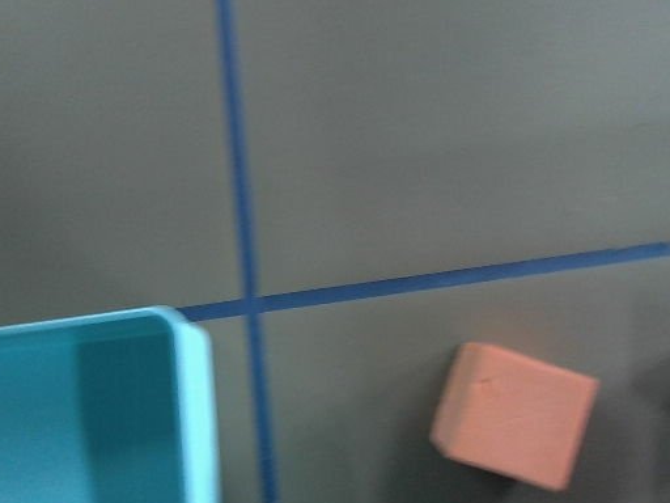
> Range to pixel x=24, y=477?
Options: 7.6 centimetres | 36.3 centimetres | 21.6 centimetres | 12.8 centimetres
36.3 centimetres
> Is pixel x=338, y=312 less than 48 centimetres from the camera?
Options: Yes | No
Yes
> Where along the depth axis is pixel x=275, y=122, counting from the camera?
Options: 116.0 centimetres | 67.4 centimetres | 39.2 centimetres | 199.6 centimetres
39.2 centimetres
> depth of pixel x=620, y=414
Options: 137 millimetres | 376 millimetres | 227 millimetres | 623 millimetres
376 millimetres
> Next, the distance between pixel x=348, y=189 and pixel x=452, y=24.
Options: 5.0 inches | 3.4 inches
5.0 inches
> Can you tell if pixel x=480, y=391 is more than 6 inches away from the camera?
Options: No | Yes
Yes
